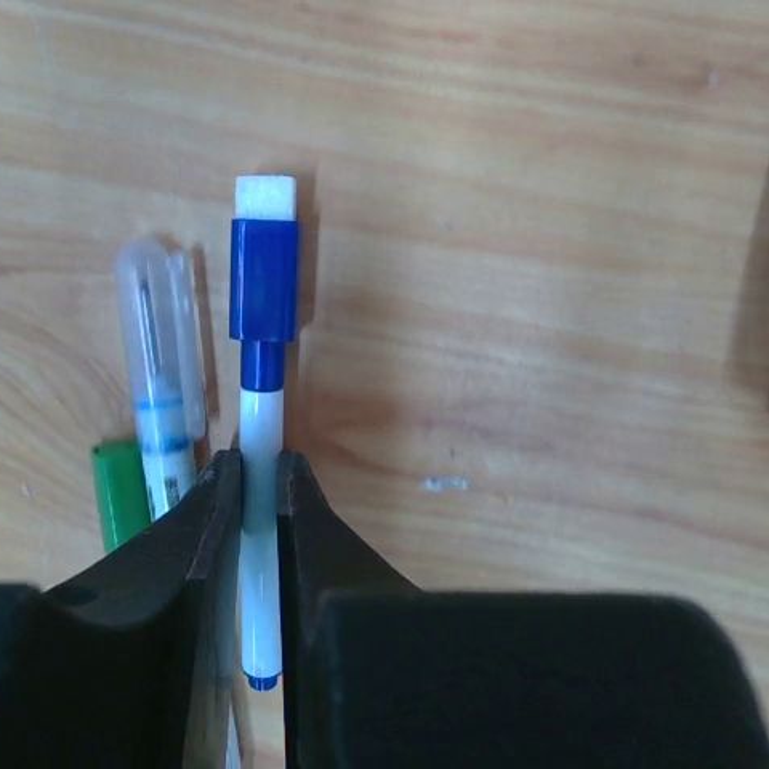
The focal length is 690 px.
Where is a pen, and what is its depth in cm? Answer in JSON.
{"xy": [265, 249], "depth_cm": 13.2}
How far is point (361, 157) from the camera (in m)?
0.136
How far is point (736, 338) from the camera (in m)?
0.135
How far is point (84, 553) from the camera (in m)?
0.164
